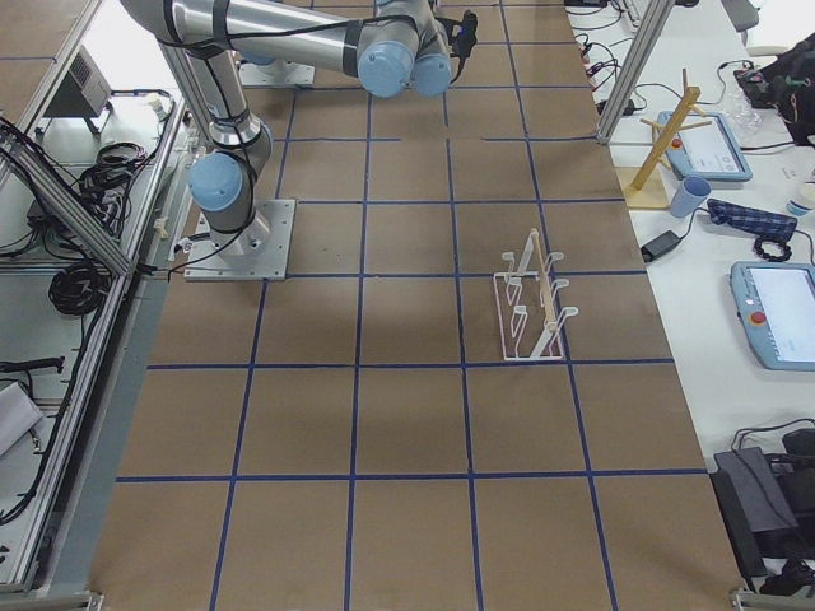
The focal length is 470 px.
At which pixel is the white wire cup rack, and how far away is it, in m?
(531, 317), 1.112 m
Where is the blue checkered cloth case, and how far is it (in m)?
(746, 218), 1.306 m
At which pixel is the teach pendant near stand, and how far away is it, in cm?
(712, 152), 146.2 cm
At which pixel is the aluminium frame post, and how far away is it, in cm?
(652, 24), 110.2 cm
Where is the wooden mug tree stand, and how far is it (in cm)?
(644, 186), 140.0 cm
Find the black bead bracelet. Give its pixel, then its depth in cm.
(758, 248), 130.5 cm
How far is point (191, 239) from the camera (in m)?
1.216
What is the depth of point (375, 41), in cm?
67.6
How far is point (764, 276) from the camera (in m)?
1.224
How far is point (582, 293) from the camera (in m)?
1.148
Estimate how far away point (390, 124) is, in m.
1.453
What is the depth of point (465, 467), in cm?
95.2
